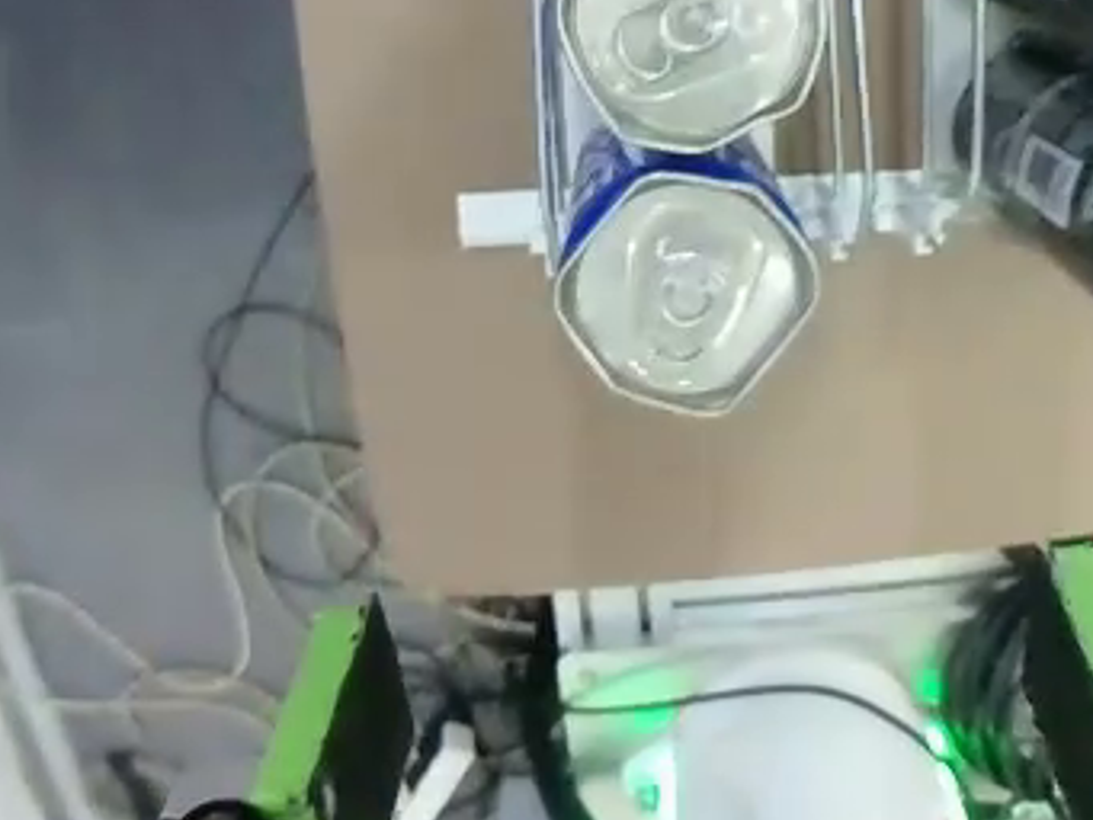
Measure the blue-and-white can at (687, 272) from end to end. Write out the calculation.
True size ≈ 5.3 cm
Endpoints: (675, 413), (699, 154)
Size in pixels = √((699 − 675)² + (413 − 154)²) = 260 px
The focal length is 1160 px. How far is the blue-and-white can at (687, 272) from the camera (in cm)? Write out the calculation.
Depth = focal length × true size / size in pixels = 1160 × 5.3 / 260 = 23.6 cm
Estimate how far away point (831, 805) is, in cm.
49.2
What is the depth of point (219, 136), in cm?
125.6
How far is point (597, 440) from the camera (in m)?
0.394
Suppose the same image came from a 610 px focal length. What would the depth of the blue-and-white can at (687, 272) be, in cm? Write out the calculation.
Depth = focal length × true size / size in pixels = 610 × 5.3 / 260 = 12.4 cm
